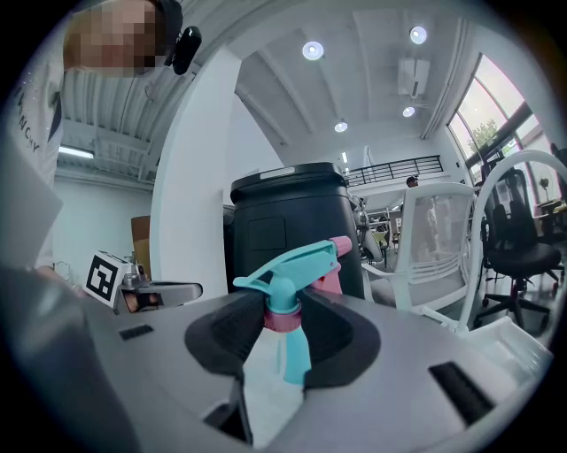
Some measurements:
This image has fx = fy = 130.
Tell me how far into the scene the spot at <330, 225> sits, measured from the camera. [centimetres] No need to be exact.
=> roughly 46 cm
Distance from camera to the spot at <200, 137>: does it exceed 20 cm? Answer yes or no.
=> yes
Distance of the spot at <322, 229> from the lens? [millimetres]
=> roughly 462 mm
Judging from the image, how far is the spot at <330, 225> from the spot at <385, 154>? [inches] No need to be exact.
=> roughly 263 in
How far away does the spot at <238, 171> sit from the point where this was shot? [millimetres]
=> roughly 1947 mm
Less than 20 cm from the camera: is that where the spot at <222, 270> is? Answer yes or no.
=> no
